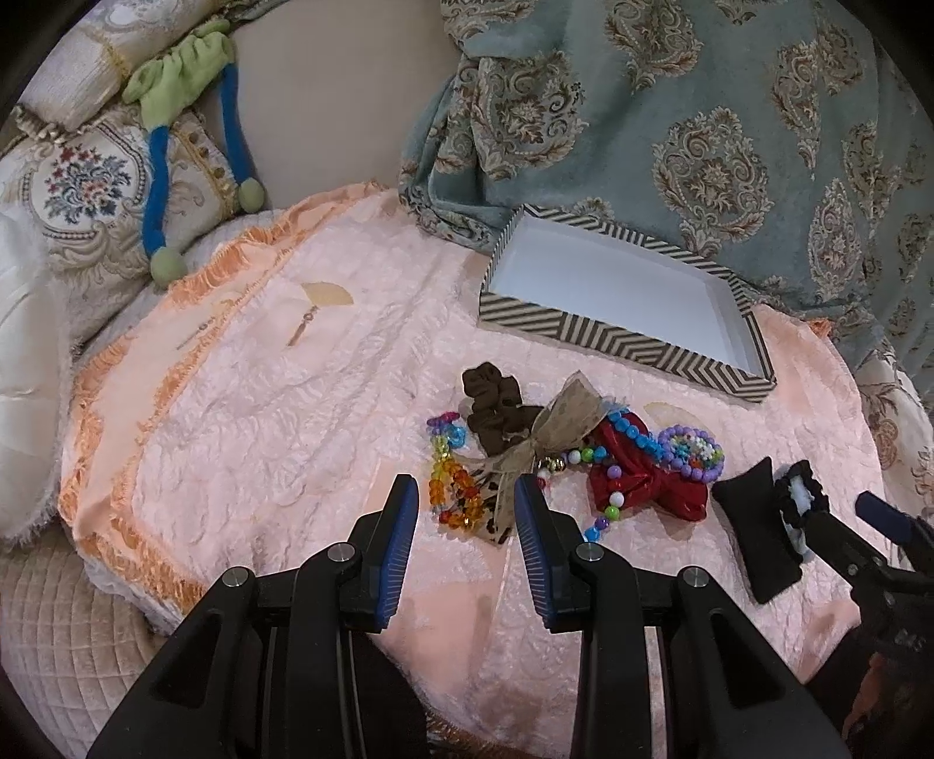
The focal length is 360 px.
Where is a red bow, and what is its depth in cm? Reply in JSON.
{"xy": [643, 480], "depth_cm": 21.4}
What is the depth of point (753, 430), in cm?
27.6
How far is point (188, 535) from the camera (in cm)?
18.1
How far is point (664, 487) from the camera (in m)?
0.212
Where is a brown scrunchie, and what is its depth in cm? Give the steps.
Location: (501, 422)
Opposite edges: (467, 423), (519, 389)
Apparent size = sqrt((519 - 467)**2 + (423 - 389)**2) = 62 px
True size ~ 4.4 cm
Depth = focal length * true size / apparent size = 360 * 4.4 / 62 = 25.5 cm
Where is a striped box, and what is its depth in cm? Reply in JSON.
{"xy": [507, 312], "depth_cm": 32.5}
